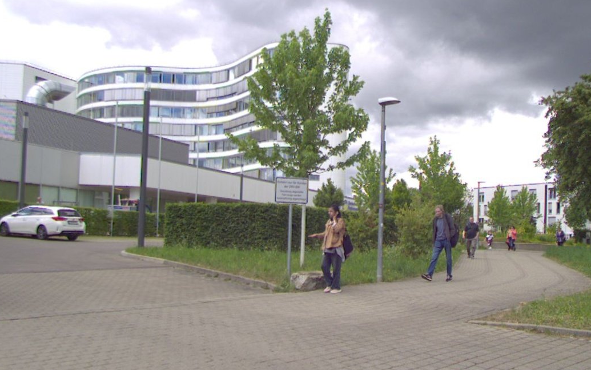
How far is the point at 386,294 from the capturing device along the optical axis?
1008 centimetres

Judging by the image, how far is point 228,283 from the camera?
1187cm

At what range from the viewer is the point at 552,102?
24820 mm

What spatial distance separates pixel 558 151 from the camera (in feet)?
84.6

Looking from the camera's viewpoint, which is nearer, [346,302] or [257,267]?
[346,302]

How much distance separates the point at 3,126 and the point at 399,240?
38086mm

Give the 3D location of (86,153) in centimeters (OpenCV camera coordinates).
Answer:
(-1608, -228, 4482)

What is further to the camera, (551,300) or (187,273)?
(187,273)

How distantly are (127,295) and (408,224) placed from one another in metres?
9.34

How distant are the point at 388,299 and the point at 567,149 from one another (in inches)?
772

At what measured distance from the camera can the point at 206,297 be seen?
32.2 ft

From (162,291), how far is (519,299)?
6394mm

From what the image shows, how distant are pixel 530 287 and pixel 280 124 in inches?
276

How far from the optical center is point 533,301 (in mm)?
8663

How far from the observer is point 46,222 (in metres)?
25.3

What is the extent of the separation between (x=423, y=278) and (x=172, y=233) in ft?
35.7

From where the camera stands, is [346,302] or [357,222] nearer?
[346,302]

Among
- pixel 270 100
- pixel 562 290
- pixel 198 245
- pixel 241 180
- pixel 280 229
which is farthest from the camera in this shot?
pixel 241 180

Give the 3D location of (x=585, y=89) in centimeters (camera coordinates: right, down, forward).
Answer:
(1240, -392, 2385)

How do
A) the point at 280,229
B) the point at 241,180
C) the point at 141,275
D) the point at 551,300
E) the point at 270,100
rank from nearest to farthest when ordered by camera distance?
the point at 551,300 → the point at 141,275 → the point at 270,100 → the point at 280,229 → the point at 241,180

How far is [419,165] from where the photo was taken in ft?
115

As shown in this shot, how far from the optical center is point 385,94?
41.7 ft

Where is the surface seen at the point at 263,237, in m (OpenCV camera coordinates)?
(-1.05, 1.69, 18.94)
